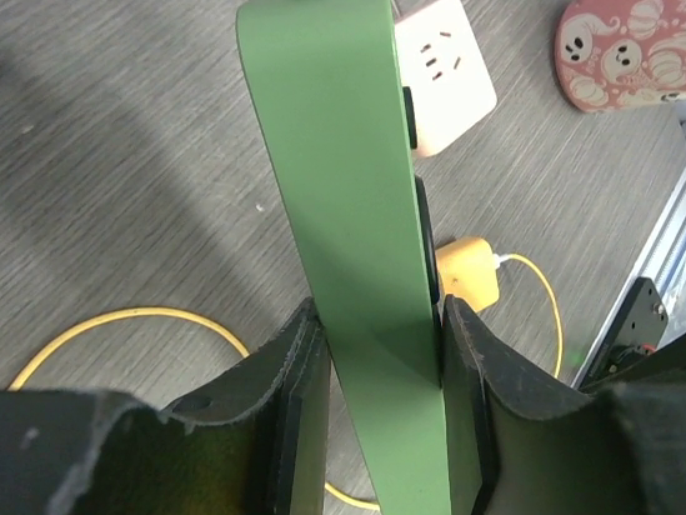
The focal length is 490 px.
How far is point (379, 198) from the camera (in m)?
0.101
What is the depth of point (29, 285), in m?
0.178
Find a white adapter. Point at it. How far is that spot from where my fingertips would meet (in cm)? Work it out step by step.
Where the fingertips would meet: at (384, 305), depth ~ 14.9 cm
White adapter: at (445, 68), depth ~ 21.7 cm
Forward = object depth - fingertip depth = 21.7 - 14.9 = 6.8 cm
Right of the fingertips ~ 2.5 cm
Down from the fingertips ~ -9.7 cm
Distance = sqrt(forward**2 + right**2 + down**2) = sqrt(6.8**2 + 2.5**2 + (-9.7)**2) = 12.1 cm
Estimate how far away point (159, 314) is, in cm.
20.5
